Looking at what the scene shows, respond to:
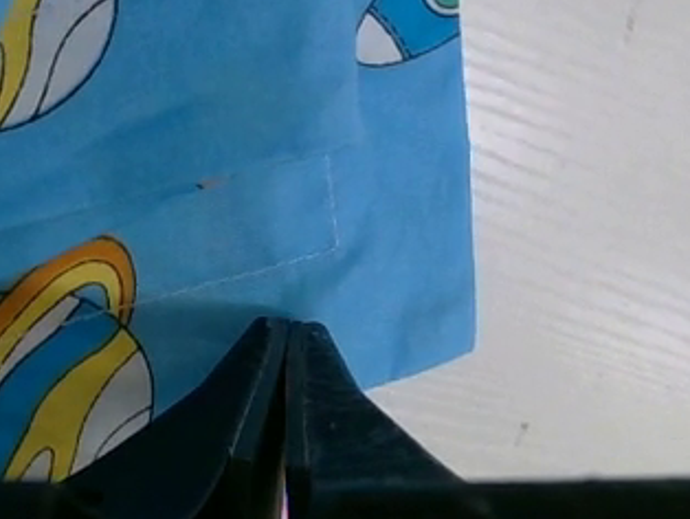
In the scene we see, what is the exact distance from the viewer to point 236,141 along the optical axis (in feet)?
0.44

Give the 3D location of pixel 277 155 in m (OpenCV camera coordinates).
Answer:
(-0.011, -0.017, 0.137)

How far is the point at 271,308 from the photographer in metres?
0.14

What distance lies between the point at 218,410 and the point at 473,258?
7.6 centimetres

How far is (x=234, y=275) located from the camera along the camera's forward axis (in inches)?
5.51

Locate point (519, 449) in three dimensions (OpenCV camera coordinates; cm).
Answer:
(3.6, 4.0, 18.1)

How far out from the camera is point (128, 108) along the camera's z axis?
0.414ft

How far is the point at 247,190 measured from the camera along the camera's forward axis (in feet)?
0.45

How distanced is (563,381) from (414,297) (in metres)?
0.04

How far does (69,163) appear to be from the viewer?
0.12 metres

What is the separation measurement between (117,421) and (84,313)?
1.9 cm

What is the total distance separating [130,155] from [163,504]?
0.07 metres

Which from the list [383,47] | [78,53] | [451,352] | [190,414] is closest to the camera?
[190,414]

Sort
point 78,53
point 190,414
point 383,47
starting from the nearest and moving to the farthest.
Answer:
point 190,414 → point 78,53 → point 383,47

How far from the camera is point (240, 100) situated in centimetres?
13.2

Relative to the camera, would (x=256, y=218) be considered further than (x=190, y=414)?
Yes

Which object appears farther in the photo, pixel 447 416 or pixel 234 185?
pixel 447 416

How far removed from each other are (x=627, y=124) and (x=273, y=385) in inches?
3.96

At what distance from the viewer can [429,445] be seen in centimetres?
17.0

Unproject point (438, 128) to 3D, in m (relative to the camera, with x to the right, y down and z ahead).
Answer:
(0.016, -0.023, 0.152)

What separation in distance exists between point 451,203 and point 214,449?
82mm

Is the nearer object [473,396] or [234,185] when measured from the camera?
[234,185]

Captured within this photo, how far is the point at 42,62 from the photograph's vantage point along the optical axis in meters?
0.12
